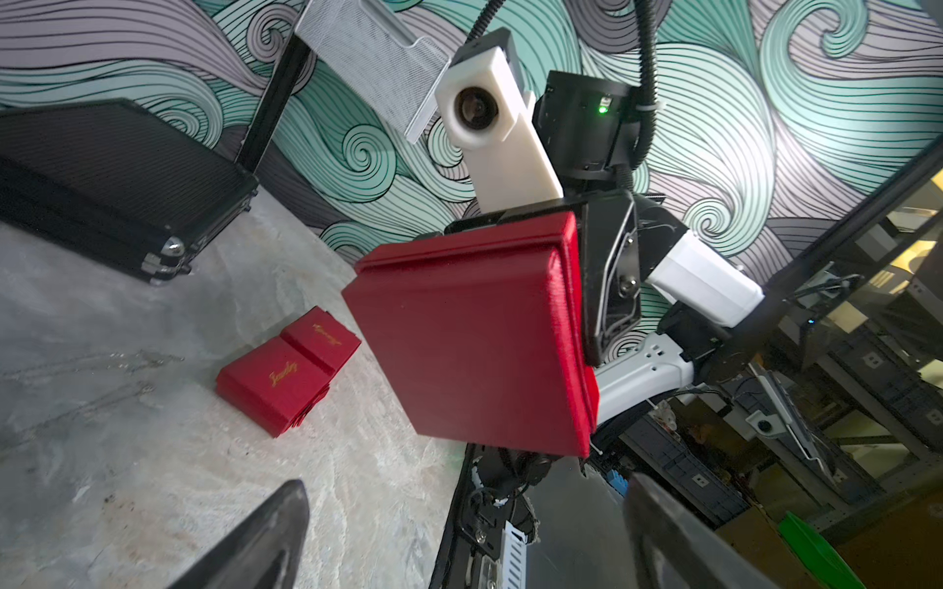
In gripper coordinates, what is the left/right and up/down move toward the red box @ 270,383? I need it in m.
It's 0.209 metres to the left and 0.146 metres down in the gripper's frame.

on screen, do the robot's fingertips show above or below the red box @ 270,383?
In the picture, the robot's fingertips are below the red box @ 270,383.

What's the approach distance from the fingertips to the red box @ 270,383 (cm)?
21.7 centimetres from the fingertips.

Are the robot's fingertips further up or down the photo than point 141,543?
In the photo, the robot's fingertips appear further up.

